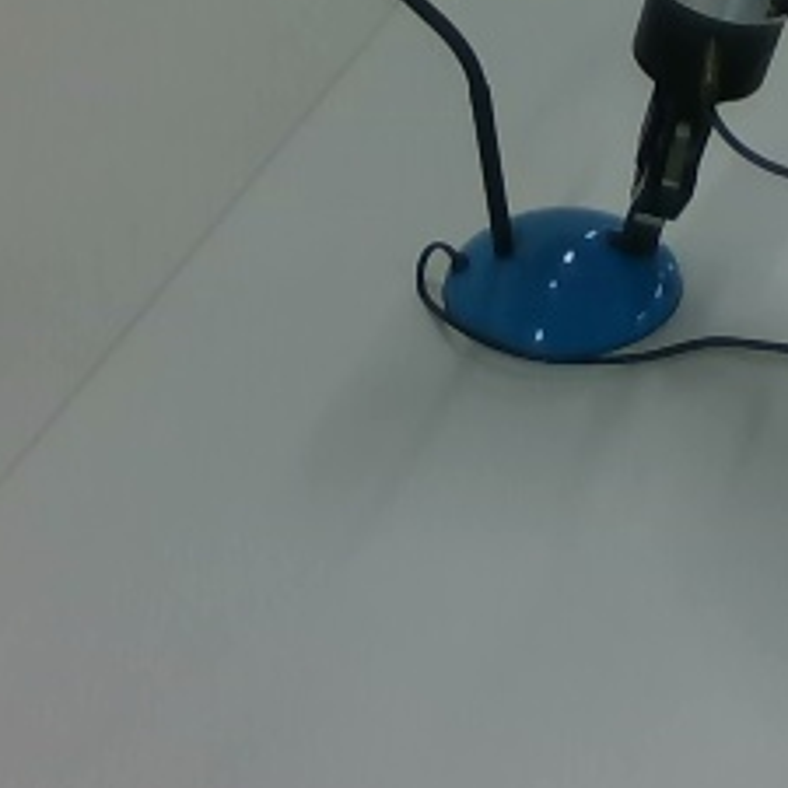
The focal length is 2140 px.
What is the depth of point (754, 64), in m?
1.113
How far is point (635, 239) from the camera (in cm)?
121.5
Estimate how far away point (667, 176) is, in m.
1.129
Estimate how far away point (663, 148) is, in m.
1.144
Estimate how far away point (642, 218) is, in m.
1.203
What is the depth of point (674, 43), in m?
1.105
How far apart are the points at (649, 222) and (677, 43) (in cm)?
13.4
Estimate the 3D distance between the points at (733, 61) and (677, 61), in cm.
2.9
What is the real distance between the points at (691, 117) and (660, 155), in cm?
3.7
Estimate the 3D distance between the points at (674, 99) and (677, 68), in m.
0.019
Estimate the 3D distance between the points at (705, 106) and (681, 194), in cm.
4.8
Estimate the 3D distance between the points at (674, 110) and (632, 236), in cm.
10.7
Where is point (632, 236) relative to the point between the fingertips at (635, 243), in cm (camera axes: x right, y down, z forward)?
-0.4, -0.3, -2.1
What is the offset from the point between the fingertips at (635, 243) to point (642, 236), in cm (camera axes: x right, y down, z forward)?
0.2, -0.3, -2.2
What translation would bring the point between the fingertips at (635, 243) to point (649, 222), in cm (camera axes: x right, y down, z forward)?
0.6, -1.1, -2.7
